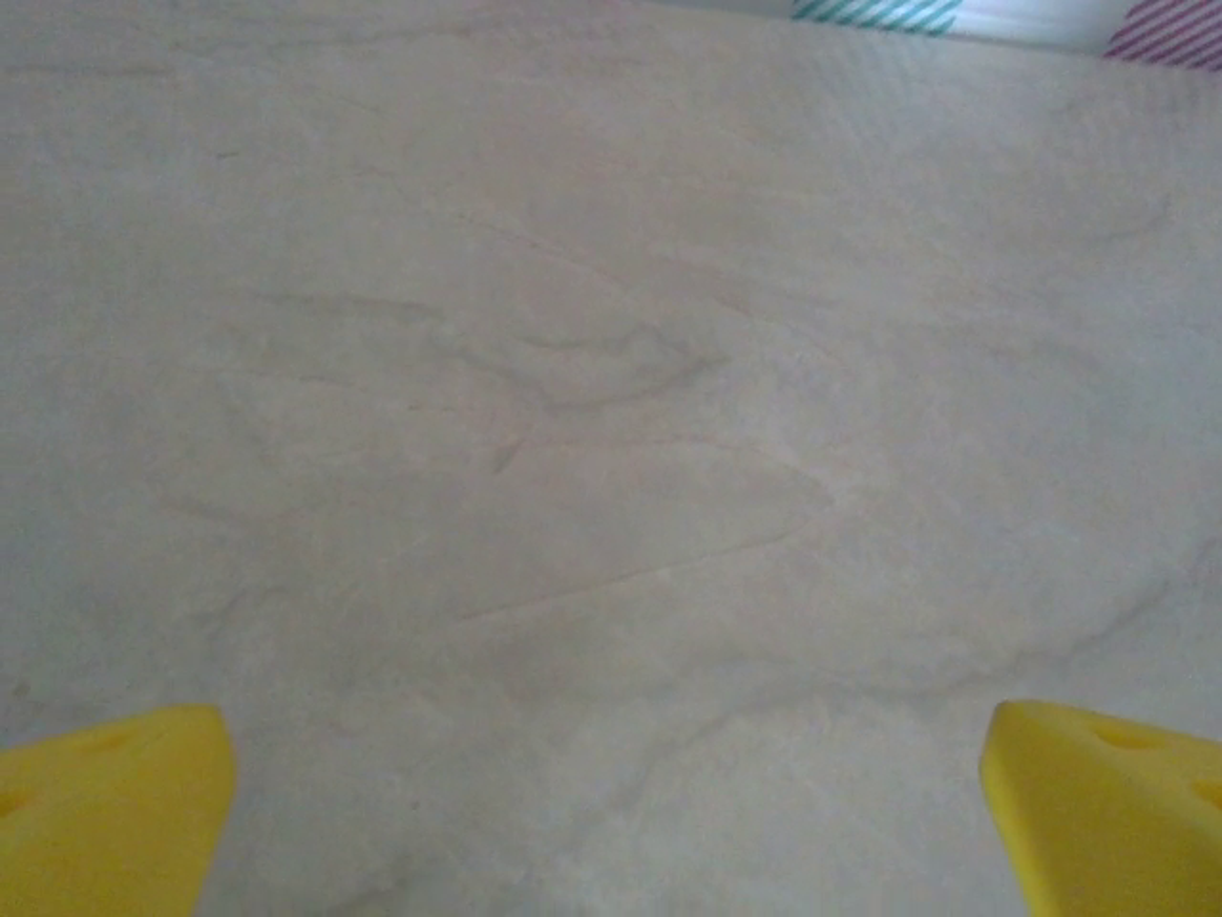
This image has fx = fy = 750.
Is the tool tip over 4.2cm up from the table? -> yes
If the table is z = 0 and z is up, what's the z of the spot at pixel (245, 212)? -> 0.0cm
